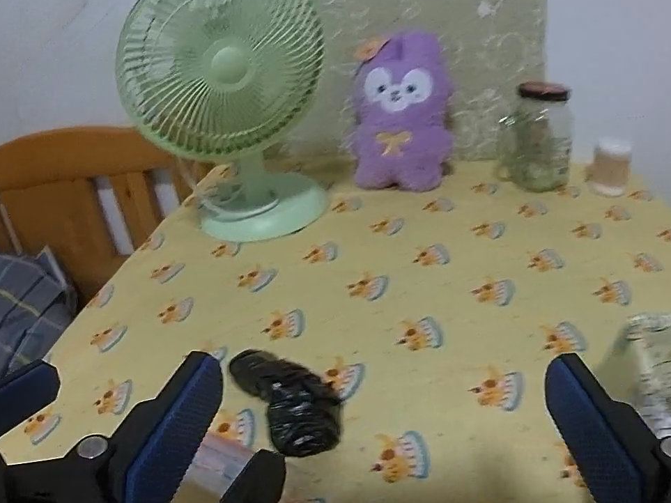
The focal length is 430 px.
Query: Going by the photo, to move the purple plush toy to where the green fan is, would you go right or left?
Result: Left.
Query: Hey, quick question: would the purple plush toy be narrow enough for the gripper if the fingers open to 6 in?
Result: Yes.
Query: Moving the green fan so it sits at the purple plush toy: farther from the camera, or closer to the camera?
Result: Farther.
